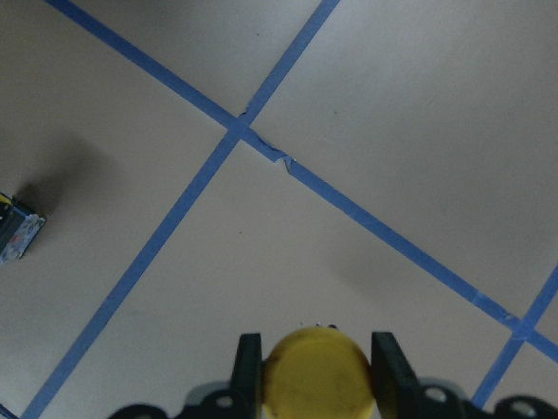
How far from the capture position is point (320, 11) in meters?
0.311

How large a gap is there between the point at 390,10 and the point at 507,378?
0.883ft

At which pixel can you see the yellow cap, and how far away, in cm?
(318, 384), 14.7 cm

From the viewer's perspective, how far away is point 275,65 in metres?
0.307

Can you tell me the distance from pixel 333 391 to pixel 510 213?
8.79 inches

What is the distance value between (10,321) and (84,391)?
67 millimetres

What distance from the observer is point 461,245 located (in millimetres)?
305

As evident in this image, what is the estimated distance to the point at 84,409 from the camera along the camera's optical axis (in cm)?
28.8

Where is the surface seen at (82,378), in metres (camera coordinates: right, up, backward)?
(-0.128, -0.110, -0.289)

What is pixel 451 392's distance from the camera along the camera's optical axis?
11.4cm

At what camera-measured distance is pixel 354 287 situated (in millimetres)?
299

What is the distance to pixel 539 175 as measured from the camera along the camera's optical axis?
310mm

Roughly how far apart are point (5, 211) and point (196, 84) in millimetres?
142

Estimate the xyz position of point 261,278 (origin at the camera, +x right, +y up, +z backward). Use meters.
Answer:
(-0.012, -0.046, -0.298)

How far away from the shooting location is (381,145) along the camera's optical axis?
30.7 cm
